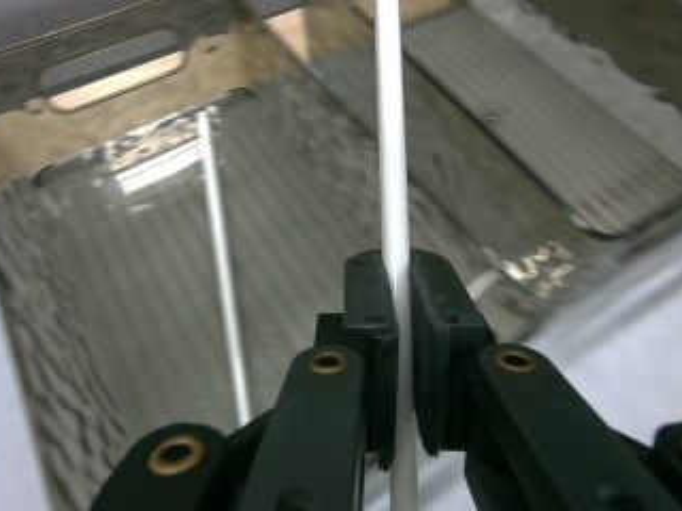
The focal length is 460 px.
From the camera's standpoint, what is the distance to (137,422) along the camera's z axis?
8.17 inches

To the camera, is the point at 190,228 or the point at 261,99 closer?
the point at 190,228

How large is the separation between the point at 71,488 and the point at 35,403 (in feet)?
0.090

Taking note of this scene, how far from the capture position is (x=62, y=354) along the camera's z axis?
0.605ft

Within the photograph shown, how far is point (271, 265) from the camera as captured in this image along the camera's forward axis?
0.821ft

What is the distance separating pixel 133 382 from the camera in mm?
218

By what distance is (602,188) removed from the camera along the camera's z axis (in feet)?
0.892

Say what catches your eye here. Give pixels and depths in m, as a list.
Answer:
- white chopstick (393, 160): 0.100 m

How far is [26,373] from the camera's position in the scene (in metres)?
0.146

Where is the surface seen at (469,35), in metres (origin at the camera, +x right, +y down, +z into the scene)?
(0.101, -0.172, 0.356)

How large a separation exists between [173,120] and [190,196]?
71mm

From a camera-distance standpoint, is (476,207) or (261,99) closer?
(476,207)

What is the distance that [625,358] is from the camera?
218 mm

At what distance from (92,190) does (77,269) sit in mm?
56

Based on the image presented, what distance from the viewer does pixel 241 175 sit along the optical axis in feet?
0.935

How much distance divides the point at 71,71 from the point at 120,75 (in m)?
0.026

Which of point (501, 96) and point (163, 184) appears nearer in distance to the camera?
point (163, 184)

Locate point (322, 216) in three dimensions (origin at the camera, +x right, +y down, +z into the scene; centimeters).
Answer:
(-1.0, -2.3, 26.6)
